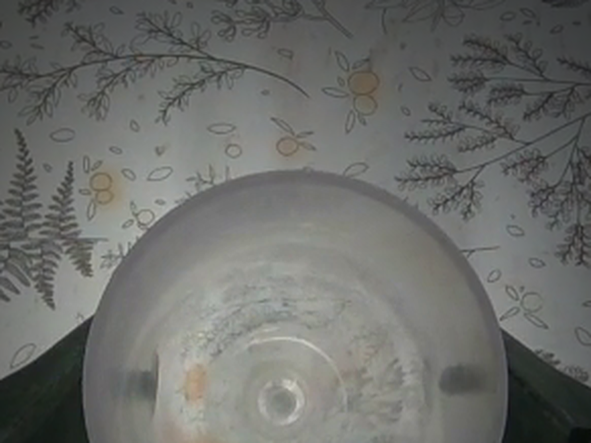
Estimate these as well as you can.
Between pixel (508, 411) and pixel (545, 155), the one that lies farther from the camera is pixel (545, 155).
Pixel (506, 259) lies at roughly 0.319 m from the camera.
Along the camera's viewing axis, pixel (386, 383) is 0.112 m out.
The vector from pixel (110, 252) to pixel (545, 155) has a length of 0.183 m.
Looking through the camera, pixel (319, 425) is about 0.112 m away.
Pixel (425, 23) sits 0.343 m from the camera.
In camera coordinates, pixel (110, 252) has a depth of 0.322 m.
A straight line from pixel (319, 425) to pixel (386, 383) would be 0.011 m long.
